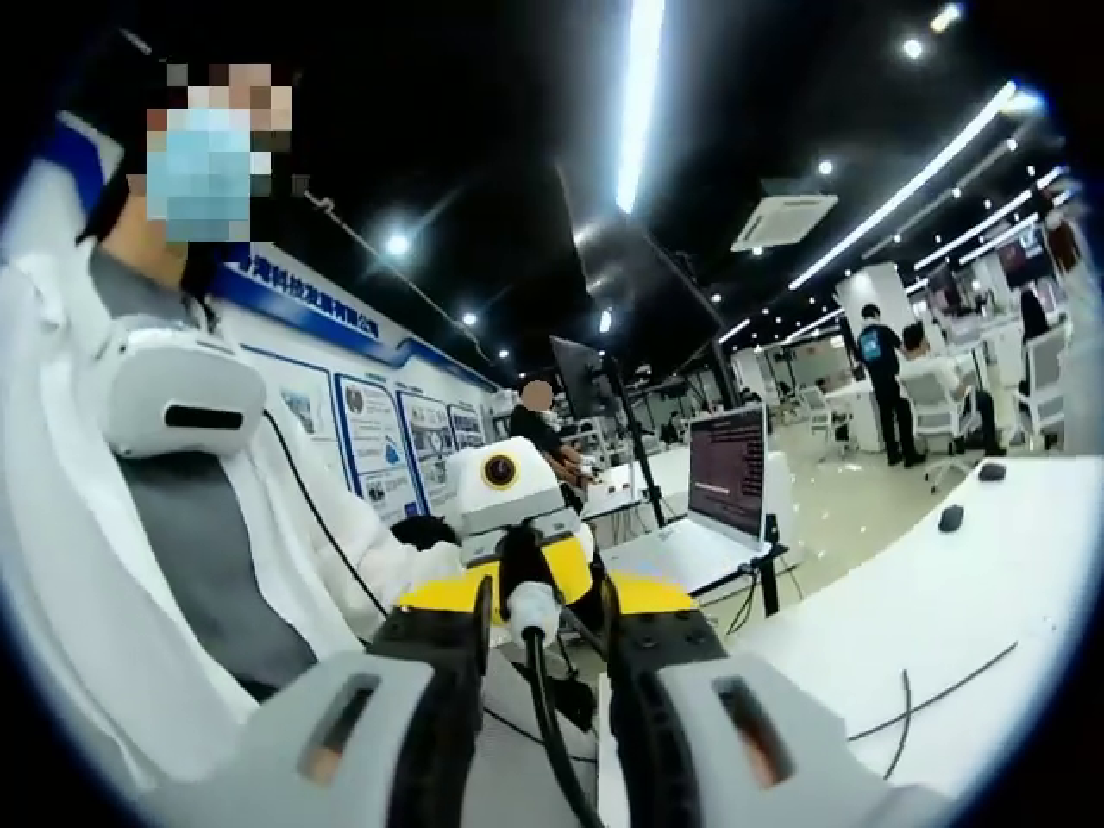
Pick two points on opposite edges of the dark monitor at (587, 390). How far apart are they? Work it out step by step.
True size ≈ 34.0 cm
Edge pixels: (575, 343), (595, 416)
Size in pixels = √((595 - 575)² + (416 - 343)²) = 76 px
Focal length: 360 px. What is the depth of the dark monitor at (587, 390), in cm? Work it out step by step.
Depth = focal length × true size / size in pixels = 360 × 34.0 / 76 = 161.1 cm
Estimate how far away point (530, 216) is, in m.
2.657
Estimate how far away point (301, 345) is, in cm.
177.0
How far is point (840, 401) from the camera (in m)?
3.264
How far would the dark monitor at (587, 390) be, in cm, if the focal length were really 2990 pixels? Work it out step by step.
Depth = focal length × true size / size in pixels = 2990 × 34.0 / 76 = 1337.6 cm
